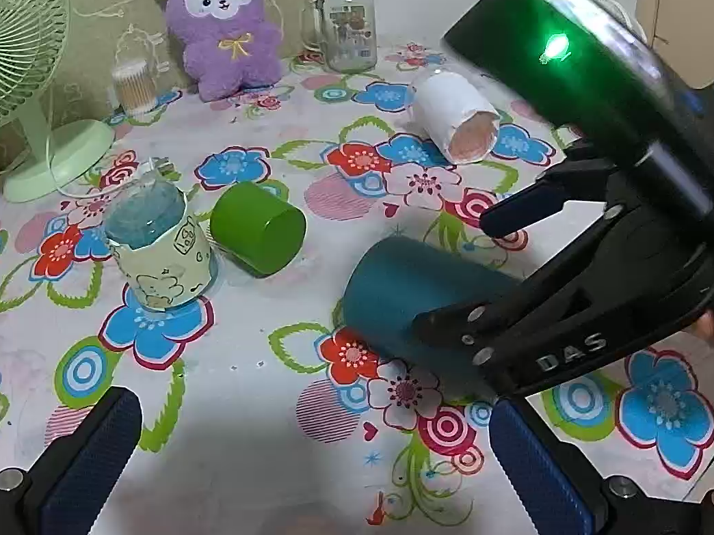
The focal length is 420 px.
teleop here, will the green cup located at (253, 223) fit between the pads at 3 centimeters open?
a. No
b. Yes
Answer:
a. No
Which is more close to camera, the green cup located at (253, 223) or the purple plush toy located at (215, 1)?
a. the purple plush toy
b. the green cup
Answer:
b. the green cup
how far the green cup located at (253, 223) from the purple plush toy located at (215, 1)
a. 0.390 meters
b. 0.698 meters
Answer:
a. 0.390 meters
